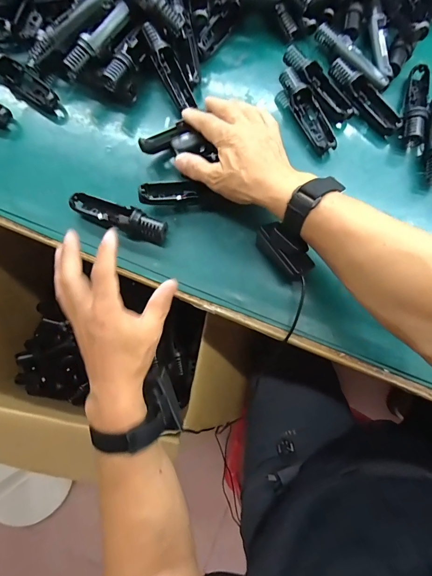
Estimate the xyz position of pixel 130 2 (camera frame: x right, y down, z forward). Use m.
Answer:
(-0.105, -0.352, 0.396)

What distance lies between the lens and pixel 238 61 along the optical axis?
1.514ft

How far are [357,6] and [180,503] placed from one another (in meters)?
0.666

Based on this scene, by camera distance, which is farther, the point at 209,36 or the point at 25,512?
the point at 25,512

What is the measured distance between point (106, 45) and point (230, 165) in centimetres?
24.8

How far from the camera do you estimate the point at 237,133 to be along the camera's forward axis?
342 mm

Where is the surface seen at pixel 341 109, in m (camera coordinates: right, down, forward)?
(0.169, -0.240, 0.432)

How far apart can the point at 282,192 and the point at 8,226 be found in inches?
13.21

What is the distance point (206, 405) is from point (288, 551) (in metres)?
0.247

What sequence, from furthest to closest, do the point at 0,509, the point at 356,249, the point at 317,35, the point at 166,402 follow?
1. the point at 0,509
2. the point at 317,35
3. the point at 166,402
4. the point at 356,249

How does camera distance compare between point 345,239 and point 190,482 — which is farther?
point 190,482

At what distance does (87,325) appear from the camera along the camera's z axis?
31.5 cm

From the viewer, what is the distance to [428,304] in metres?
0.260

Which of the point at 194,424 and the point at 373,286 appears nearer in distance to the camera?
the point at 373,286

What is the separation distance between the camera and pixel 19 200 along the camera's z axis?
0.410 meters

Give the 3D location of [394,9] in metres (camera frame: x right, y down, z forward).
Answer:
(0.237, -0.370, 0.427)

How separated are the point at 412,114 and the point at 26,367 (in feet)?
2.791

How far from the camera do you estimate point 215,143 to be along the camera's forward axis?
0.354 m

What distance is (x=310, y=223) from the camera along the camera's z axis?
12.16 inches

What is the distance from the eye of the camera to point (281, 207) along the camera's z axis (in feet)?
1.056

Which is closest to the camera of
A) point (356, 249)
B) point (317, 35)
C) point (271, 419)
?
point (356, 249)

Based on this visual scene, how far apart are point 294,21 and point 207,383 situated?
546 mm

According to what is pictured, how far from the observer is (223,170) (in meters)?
0.341
